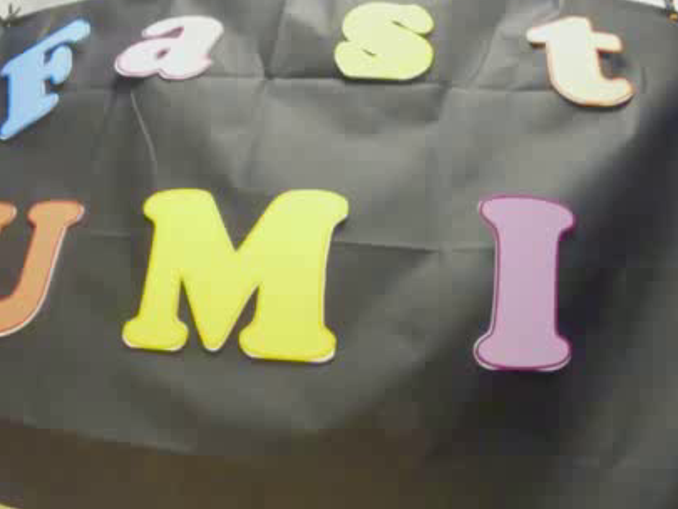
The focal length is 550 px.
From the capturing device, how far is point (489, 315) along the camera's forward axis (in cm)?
79.6

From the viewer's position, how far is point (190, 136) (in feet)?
3.340

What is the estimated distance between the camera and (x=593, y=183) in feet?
2.873

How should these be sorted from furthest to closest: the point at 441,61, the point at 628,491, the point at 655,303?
the point at 441,61
the point at 655,303
the point at 628,491

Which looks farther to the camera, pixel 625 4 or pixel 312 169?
pixel 625 4

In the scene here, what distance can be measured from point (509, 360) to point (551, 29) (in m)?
0.891

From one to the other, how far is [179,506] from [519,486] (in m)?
0.546

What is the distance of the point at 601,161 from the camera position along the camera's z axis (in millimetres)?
892

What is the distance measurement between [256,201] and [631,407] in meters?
0.737

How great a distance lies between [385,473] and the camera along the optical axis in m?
0.739

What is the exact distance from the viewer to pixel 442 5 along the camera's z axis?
1155 millimetres

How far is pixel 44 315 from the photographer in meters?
0.889

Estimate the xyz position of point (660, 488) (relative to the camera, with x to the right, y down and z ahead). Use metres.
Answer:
(0.501, 0.390, 0.650)

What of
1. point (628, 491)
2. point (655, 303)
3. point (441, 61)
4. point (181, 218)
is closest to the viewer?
point (628, 491)

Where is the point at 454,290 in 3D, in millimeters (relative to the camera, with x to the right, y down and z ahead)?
(178, 61, 818)

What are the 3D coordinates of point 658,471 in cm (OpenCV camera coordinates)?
(49.9, 36.1, 66.2)

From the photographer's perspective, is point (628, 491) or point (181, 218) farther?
point (181, 218)

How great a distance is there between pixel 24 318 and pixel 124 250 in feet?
0.827

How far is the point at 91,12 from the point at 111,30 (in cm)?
17.6

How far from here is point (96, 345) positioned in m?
0.852

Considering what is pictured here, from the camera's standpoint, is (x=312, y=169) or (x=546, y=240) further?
(x=312, y=169)

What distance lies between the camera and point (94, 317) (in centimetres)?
87.5

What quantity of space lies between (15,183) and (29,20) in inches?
30.69
